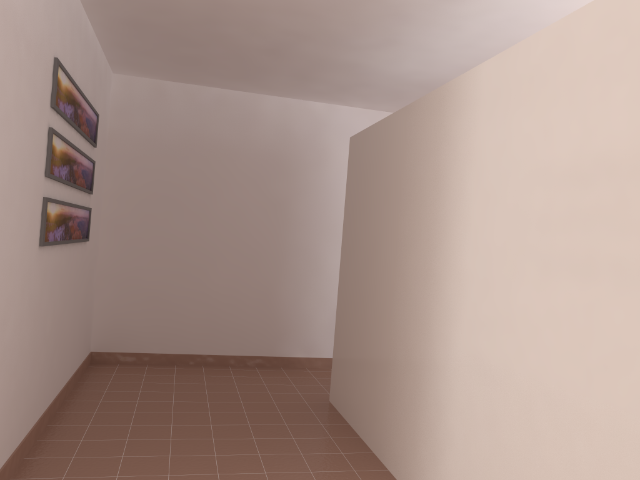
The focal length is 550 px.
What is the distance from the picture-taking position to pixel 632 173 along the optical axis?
150cm

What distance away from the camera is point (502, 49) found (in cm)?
350

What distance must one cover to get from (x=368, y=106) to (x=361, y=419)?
2.96 m

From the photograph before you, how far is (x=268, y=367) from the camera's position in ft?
16.7

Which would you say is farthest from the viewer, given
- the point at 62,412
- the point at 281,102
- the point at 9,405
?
the point at 281,102

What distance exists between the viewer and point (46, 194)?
2.83m

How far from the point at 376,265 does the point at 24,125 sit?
2.02m

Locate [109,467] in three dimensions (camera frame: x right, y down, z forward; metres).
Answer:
(-1.04, 1.12, 2.74)

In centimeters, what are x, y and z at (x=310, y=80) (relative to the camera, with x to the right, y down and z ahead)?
(-7, -130, 451)

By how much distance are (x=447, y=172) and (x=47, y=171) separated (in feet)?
6.43

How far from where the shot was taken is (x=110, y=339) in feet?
15.7

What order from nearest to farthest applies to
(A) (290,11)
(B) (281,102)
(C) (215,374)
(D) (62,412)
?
(A) (290,11), (D) (62,412), (C) (215,374), (B) (281,102)

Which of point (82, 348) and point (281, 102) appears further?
point (281, 102)

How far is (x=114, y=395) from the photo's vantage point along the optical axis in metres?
3.89

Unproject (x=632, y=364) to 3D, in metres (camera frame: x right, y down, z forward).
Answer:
(0.82, 0.33, 1.45)

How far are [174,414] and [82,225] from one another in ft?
4.73

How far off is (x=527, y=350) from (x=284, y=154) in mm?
3601

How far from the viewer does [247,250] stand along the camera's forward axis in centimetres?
507

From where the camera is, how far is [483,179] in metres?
2.25

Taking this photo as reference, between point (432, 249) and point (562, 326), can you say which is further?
point (432, 249)

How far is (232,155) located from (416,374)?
9.78 ft

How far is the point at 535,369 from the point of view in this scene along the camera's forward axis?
6.02 feet

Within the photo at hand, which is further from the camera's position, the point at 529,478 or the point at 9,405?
the point at 9,405
